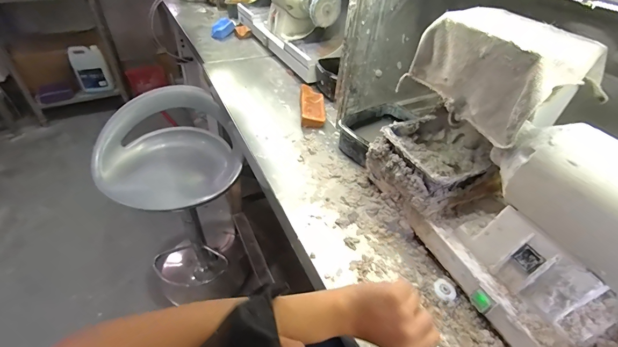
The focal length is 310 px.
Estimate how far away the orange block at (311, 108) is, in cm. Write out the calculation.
Edges: (310, 86), (312, 128)
Physical size ≈ 10.9 cm
Size in pixels = √((312 - 310)² + (128 - 86)²) = 42 px
Depth = focal length · physical size / size in pixels = 310 · 10.9 / 42 = 80.5 cm
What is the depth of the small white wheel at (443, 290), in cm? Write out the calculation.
Edges: (435, 281), (454, 299)
Physical size ≈ 4.0 cm
Size in pixels = √((454 - 435)² + (299 - 281)²) = 26 px
Depth = focal length · physical size / size in pixels = 310 · 4.0 / 26 = 47.7 cm
